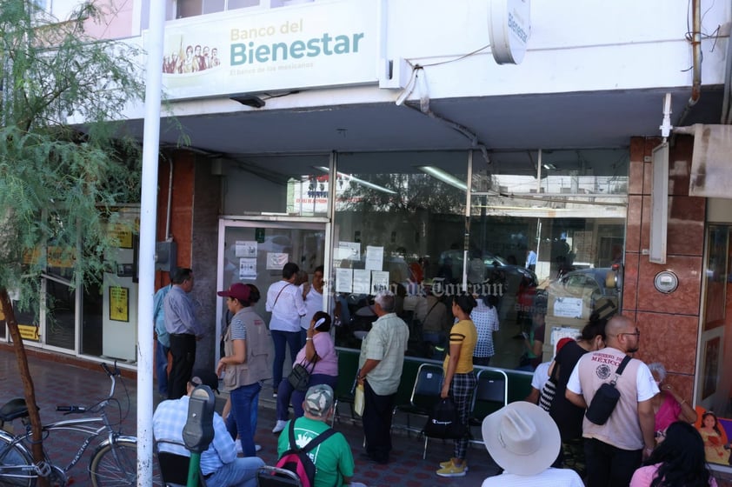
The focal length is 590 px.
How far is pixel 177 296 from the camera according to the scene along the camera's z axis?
6.74 metres

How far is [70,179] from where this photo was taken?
3770 mm

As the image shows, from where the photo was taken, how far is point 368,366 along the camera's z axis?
18.2 ft

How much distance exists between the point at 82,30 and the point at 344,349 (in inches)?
182

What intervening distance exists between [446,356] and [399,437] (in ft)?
4.68

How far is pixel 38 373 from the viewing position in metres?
8.66

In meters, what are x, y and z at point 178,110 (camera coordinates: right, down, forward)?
(-1.78, -1.27, 5.62)

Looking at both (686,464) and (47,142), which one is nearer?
(686,464)

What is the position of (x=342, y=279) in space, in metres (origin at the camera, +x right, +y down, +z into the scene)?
(-0.29, 0.45, 7.45)

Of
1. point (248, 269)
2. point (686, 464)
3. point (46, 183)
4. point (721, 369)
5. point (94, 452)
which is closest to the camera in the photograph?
point (686, 464)

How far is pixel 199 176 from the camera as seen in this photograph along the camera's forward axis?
799 centimetres

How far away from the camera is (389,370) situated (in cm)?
557

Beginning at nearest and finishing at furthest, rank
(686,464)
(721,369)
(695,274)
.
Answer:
(686,464), (695,274), (721,369)

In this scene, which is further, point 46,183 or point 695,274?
point 695,274

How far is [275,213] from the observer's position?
793cm

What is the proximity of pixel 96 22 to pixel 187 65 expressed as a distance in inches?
45.9

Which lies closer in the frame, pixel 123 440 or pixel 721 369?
pixel 123 440

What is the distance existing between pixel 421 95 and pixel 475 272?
2781 mm

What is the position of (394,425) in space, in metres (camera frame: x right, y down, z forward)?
(0.32, 2.08, 6.74)

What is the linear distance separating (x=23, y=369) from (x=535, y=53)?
4.28 metres

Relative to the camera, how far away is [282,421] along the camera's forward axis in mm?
6344

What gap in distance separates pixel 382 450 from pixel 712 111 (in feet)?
13.5

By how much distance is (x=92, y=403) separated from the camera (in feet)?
23.9
